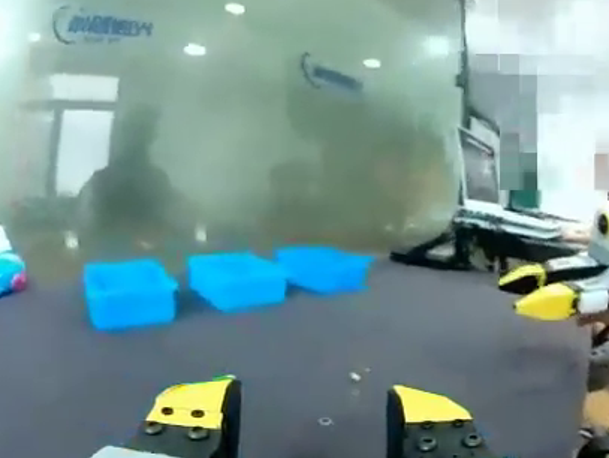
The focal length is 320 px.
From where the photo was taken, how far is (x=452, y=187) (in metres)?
1.313

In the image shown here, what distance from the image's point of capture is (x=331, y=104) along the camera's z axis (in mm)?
855

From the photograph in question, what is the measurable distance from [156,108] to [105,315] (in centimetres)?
44.4

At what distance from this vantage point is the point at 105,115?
51.3 centimetres

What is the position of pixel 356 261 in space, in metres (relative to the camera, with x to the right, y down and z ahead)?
(0.094, 0.058, 0.567)

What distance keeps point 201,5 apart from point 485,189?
97.0 cm

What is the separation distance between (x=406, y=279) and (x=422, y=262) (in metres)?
0.148

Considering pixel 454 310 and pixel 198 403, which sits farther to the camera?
pixel 454 310

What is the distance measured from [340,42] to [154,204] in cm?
70.5

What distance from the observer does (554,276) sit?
26.1 centimetres

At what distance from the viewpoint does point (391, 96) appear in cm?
100.3

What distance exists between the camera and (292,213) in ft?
2.678

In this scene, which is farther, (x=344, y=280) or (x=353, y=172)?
(x=353, y=172)

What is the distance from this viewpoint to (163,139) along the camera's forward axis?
0.597 metres

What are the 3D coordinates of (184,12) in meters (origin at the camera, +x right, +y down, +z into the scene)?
(-0.277, -0.498, 0.567)

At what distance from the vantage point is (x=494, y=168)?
100.2 centimetres

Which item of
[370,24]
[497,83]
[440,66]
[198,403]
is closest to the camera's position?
[198,403]
